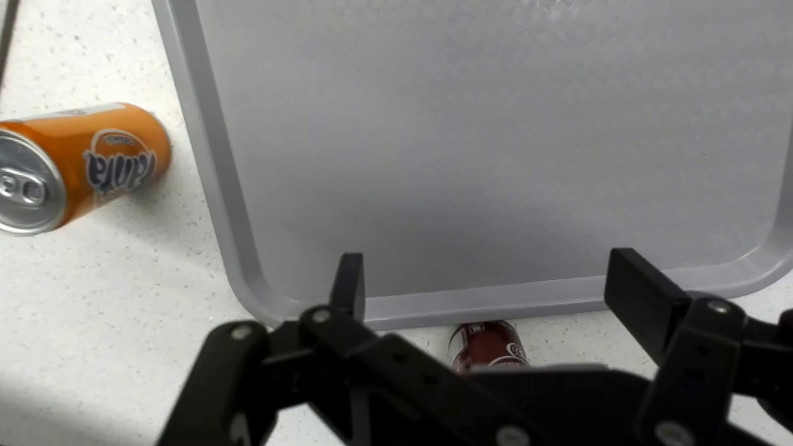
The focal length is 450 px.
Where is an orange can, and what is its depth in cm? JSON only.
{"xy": [81, 153], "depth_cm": 22.9}
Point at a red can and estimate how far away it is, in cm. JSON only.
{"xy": [486, 345], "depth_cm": 31.7}
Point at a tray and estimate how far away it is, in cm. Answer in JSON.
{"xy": [477, 140], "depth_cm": 30.6}
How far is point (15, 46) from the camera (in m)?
0.293
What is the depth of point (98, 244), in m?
0.340
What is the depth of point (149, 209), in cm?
33.0
